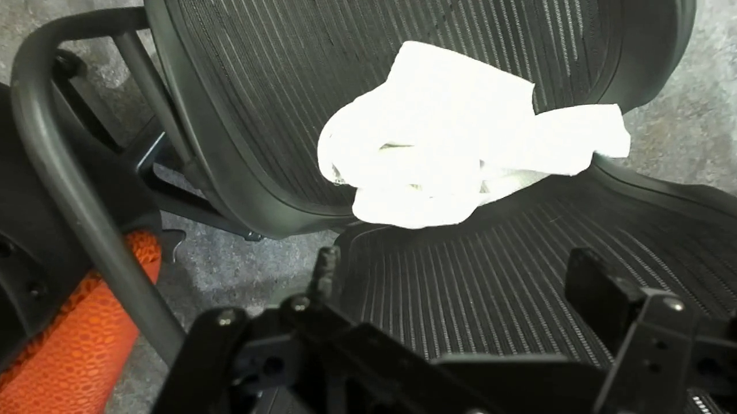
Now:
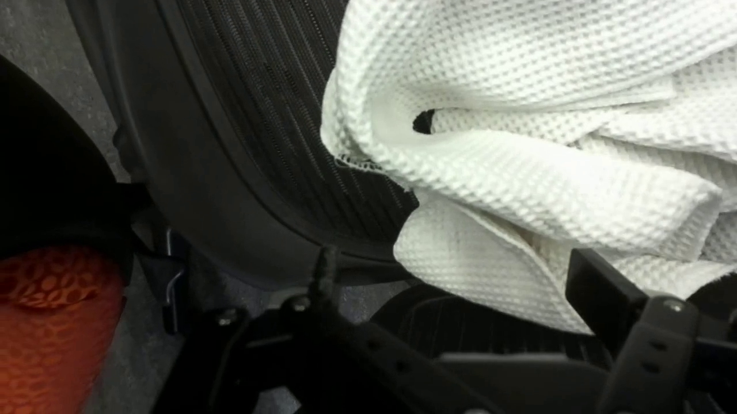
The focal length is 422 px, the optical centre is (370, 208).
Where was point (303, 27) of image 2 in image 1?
[290, 99]
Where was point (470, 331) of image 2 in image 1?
[387, 245]
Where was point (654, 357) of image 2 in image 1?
on the gripper
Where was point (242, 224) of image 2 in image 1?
[260, 205]
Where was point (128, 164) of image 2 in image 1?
[195, 179]
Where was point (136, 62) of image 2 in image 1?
[200, 124]
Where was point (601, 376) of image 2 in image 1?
on the gripper
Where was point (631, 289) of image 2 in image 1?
on the gripper
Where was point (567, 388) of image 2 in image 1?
on the gripper
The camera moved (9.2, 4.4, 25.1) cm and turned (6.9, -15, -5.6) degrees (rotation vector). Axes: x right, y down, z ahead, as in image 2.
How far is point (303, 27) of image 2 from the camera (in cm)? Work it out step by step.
Same point in image 1: (290, 99)
Lens distortion: small
With the camera's turn undone = (290, 99) rotated by (-6.9, 15, 5.6) degrees = (410, 151)
Disparity in y = 151 − 27 = 124 px
Pixels from centre = 151 − 208 = -57 px
Depth = (focal length × move down − pixels from centre × move ahead) / disparity = (422 × 4.4 − (-57) × 25.1) / 124 = (1856.8 − (-1430.7)) / 124 = 3287.5 / 124 = 26.5 cm
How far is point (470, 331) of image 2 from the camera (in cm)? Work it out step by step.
Same point in image 1: (387, 245)
Lens distortion: small
With the camera's turn undone = (387, 245) rotated by (-6.9, 15, 5.6) degrees = (496, 307)
Disparity in x = 496 − 470 = 26 px
Pixels from centre = 496 − 370 = 126 px
Depth = (focal length × move right − pixels from centre × move ahead) / disparity = (422 × 9.2 − 126 × 25.1) / 26 = (3882.4 − 3162.6) / 26 = 719.8 / 26 = 27.7 cm
